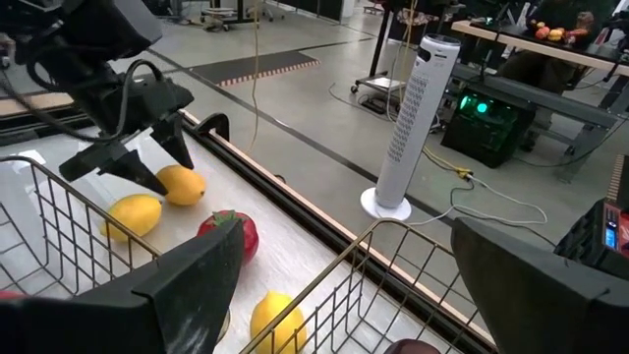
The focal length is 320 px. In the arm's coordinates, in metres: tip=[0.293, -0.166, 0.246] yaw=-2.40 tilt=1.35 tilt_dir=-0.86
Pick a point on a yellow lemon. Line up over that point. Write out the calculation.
Yellow lemon: at (182, 181)
Going straight down, the gripper lands: below the image
Gap right in the image ≈ -0.174 m
Gap up in the image ≈ 0.280 m
Image right, in the arm's axes = (cos(yaw), sin(yaw)) = (cos(-2.40), sin(-2.40)) = (-0.737, -0.675)
Image up, in the arm's axes = (-sin(yaw), cos(yaw)) = (0.675, -0.737)
Move = gap right × image right + gap up × image up = -0.174 × (-0.737, -0.675) + 0.280 × (0.675, -0.737) = (0.317, -0.089) m
Target = tip + move = (0.293, -0.166) + (0.317, -0.089) = (0.610, -0.255) m
Distance to move = √(0.317² + (-0.089)²) = 0.329 m
Lined up before the move (within 0.02 m)? 0.329 ≥ 0.02, so no
